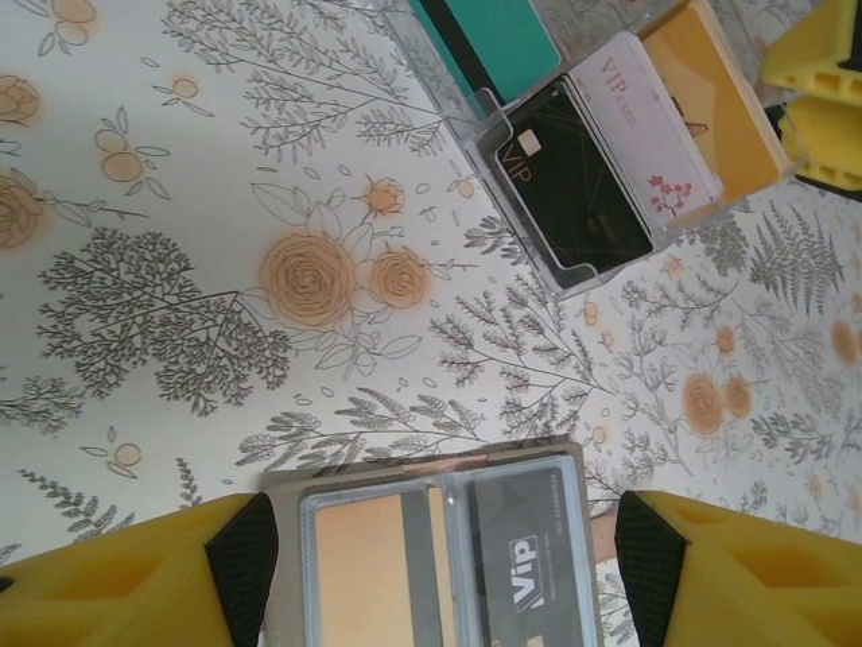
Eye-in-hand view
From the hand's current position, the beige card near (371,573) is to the left.
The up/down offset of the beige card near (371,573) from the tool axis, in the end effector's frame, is 10 centimetres down.
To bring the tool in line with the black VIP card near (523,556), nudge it right.
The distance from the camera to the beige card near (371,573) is 20 centimetres.
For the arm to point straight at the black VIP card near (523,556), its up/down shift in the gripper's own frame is 12 centimetres down.
